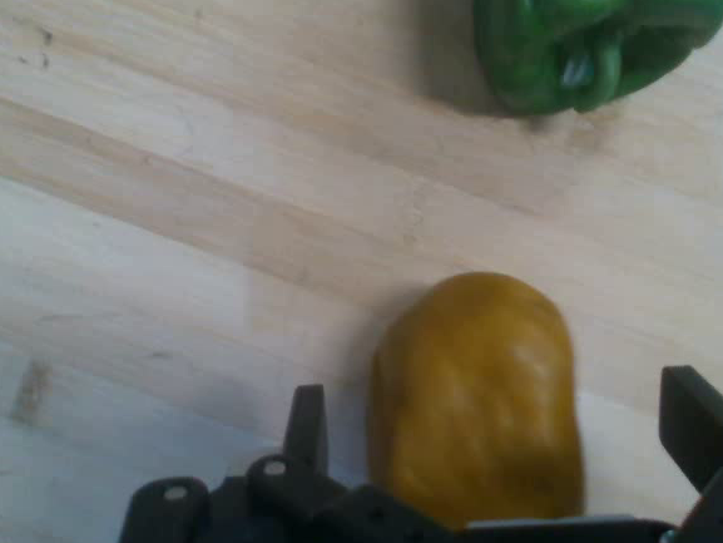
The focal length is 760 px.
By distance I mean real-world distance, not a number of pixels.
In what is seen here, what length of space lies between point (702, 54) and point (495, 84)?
0.254 feet

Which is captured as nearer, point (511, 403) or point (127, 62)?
point (511, 403)

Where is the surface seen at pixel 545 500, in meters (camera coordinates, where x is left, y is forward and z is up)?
(-0.044, 0.181, -0.055)

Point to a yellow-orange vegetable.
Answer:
(478, 394)

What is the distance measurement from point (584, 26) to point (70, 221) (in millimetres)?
162

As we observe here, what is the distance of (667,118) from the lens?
0.830ft

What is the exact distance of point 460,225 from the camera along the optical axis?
0.245 meters

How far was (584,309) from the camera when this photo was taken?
244 millimetres

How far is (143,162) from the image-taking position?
0.242 metres

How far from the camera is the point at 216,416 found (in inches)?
9.19

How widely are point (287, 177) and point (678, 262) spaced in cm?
12.9

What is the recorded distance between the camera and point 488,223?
245mm

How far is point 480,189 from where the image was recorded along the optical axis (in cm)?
24.7

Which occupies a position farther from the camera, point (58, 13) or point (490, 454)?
point (58, 13)

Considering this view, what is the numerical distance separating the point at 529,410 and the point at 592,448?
0.218 feet

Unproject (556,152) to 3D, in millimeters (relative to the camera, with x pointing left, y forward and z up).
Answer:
(-64, 250, 39)

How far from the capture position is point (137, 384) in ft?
0.766
